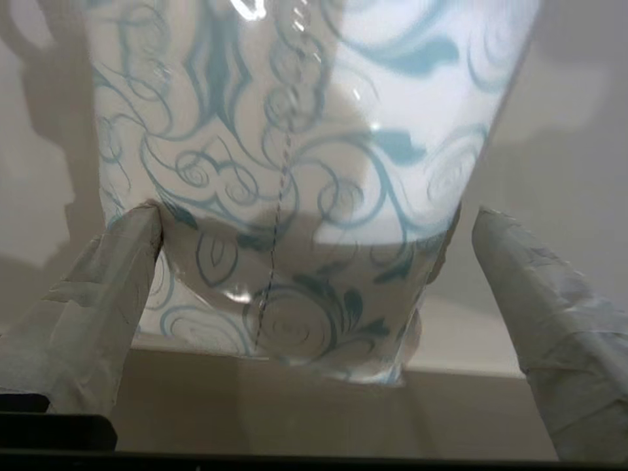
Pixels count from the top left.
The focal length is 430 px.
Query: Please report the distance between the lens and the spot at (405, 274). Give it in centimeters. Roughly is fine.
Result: 14 cm
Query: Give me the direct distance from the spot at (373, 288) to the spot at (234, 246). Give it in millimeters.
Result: 46 mm
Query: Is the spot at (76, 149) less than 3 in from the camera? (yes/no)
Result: no
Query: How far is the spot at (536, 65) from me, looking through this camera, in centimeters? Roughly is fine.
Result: 13 cm
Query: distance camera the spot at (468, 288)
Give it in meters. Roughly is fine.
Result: 0.18 m
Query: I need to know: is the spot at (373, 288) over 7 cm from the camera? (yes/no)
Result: yes
